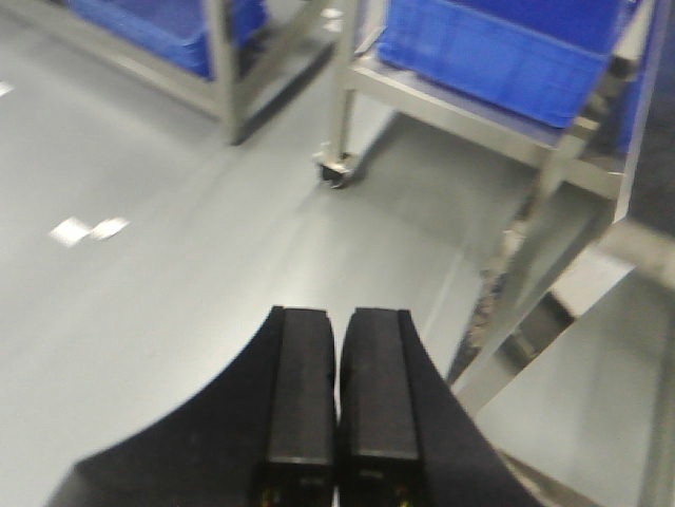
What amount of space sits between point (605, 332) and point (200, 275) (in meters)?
0.847

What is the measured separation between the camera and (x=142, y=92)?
1361 millimetres

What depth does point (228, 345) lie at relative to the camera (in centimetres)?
100.8

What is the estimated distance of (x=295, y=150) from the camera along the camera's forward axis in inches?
50.58

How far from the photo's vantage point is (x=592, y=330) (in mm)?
1087

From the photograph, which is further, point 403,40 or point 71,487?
point 403,40

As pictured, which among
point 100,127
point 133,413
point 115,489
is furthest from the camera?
point 100,127

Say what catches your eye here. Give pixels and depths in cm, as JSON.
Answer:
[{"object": "grey floor", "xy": [159, 233], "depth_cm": 112.9}, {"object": "caster wheel", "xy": [335, 172], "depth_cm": 117.7}]

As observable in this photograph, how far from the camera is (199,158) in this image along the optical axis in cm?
124.8

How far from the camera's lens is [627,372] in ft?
3.431

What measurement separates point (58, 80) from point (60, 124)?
0.516 ft

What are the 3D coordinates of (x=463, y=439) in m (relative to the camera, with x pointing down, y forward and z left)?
(0.034, 0.085, -0.023)

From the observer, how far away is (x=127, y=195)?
1.175 m

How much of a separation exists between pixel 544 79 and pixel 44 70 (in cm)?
122.6

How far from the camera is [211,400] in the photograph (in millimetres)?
89

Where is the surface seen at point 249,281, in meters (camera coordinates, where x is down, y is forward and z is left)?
(0.105, 1.071, 0.156)

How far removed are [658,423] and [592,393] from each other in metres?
0.136

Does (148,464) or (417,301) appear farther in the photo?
(417,301)
